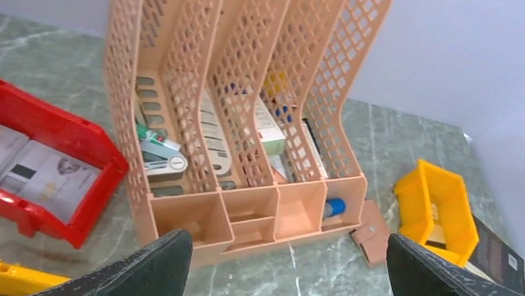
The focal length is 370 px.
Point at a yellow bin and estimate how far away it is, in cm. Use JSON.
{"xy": [430, 219], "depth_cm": 63.1}
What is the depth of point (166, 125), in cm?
54.0
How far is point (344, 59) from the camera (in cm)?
58.4
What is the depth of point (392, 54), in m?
0.714
